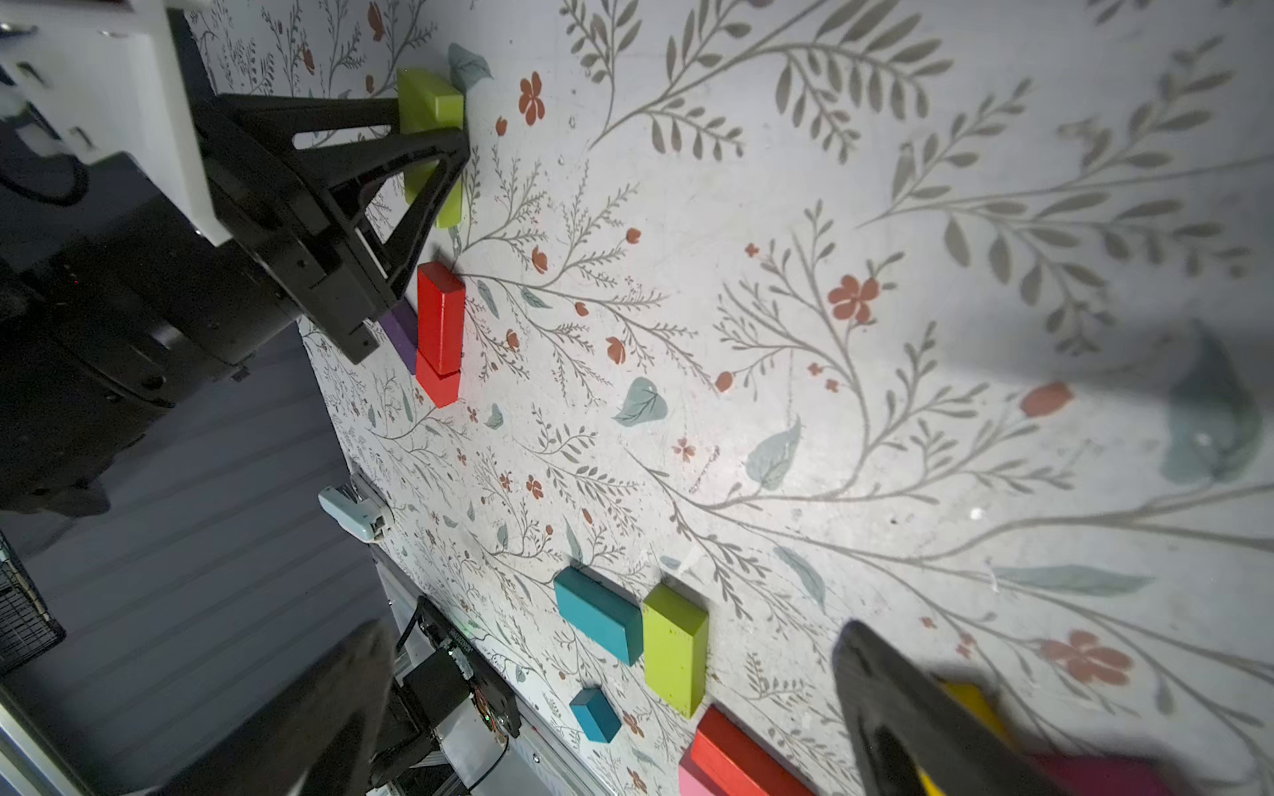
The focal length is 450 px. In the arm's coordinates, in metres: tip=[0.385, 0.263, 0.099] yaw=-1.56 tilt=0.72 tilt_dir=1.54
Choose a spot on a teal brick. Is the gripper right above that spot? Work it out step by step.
Teal brick: at (594, 609)
Spot straight below the gripper: (791, 458)
Offset right in the image: about -0.090 m
Offset up in the image: about -0.130 m
Image right, in the arm's axes = (cos(yaw), sin(yaw)) = (cos(-1.56), sin(-1.56)) = (0.011, -1.000)
Image up, in the arm's axes = (-sin(yaw), cos(yaw)) = (1.000, 0.011)
Move = offset right * image right + offset up * image up = -0.090 * (0.011, -1.000) + (-0.130) * (1.000, 0.011) = (-0.131, 0.089) m
Target = tip + move = (0.385, 0.263) + (-0.131, 0.089) = (0.254, 0.352) m
Length of the move = sqrt((-0.131)^2 + 0.089^2) = 0.158 m
Lined up (within 0.02 m)? 0.158 >= 0.02, so no
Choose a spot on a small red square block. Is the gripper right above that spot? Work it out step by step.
Small red square block: at (440, 385)
Spot straight below the gripper: (791, 458)
Offset right in the image: about -0.224 m
Offset up in the image: about -0.037 m (as if seen from straight overhead; perspective puts the point's pixel above the landing spot)
Image right, in the arm's axes = (cos(yaw), sin(yaw)) = (cos(-1.56), sin(-1.56)) = (0.011, -1.000)
Image up, in the arm's axes = (-sin(yaw), cos(yaw)) = (1.000, 0.011)
Move = offset right * image right + offset up * image up = -0.224 * (0.011, -1.000) + (-0.037) * (1.000, 0.011) = (-0.039, 0.224) m
Target = tip + move = (0.385, 0.263) + (-0.039, 0.224) = (0.346, 0.487) m
Length of the move = sqrt((-0.039)^2 + 0.224^2) = 0.227 m
Lined up (within 0.02 m)? 0.227 >= 0.02, so no
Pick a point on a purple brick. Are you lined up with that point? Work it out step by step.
Purple brick: at (400, 324)
Spot straight below the gripper: (791, 458)
Offset right in the image: about -0.266 m
Offset up in the image: about -0.006 m (as if seen from straight overhead; perspective puts the point's pixel above the landing spot)
Image right, in the arm's axes = (cos(yaw), sin(yaw)) = (cos(-1.56), sin(-1.56)) = (0.011, -1.000)
Image up, in the arm's axes = (-sin(yaw), cos(yaw)) = (1.000, 0.011)
Move = offset right * image right + offset up * image up = -0.266 * (0.011, -1.000) + (-0.006) * (1.000, 0.011) = (-0.009, 0.266) m
Target = tip + move = (0.385, 0.263) + (-0.009, 0.266) = (0.376, 0.529) m
Length of the move = sqrt((-0.009)^2 + 0.266^2) = 0.266 m
Lined up (within 0.02 m)? 0.266 >= 0.02, so no
